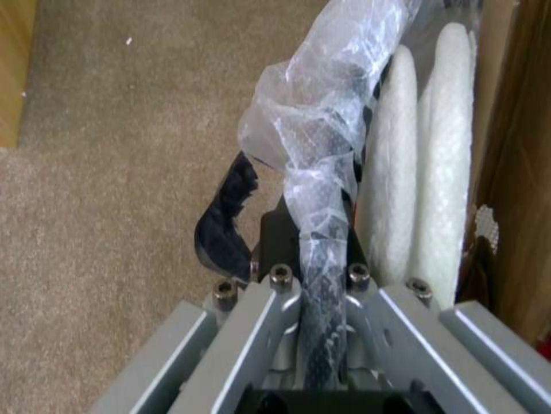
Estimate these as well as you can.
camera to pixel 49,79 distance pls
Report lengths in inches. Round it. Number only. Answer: 17
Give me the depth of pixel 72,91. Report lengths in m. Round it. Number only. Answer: 0.44
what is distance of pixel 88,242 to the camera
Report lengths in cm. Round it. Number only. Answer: 39
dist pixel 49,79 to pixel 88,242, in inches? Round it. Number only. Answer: 9
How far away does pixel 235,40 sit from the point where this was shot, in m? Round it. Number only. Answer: 0.56
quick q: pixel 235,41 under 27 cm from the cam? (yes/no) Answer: No.
